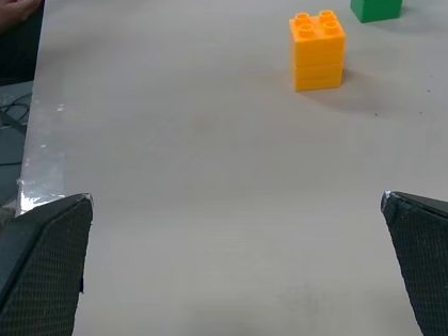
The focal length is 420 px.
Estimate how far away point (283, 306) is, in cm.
17.1
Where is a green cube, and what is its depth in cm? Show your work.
Pixel: (380, 9)
Edge pixels: (351, 4), (400, 11)
Size in the image = √((400 − 351)² + (11 − 4)²) = 49 px
Physical size ≈ 3.7 cm
Depth = focal length × physical size ÷ size in the image = 420 × 3.7 ÷ 49 = 31.7 cm
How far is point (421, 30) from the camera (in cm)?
31.2
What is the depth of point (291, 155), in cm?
23.7
